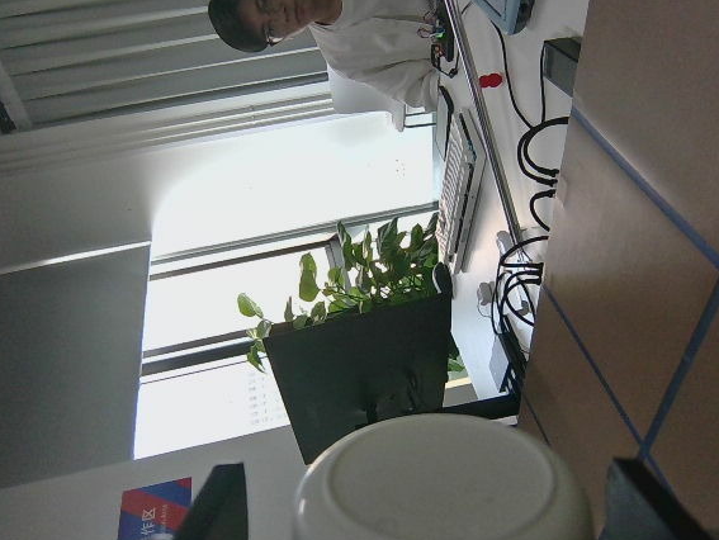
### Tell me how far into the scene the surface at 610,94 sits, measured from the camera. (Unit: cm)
49.6 centimetres

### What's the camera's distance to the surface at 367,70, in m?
1.587 metres

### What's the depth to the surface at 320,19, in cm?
148.9 centimetres

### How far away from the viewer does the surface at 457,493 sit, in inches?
4.3 inches

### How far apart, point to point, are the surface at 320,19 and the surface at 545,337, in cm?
108.3 centimetres

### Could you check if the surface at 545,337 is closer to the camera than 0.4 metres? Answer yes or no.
no

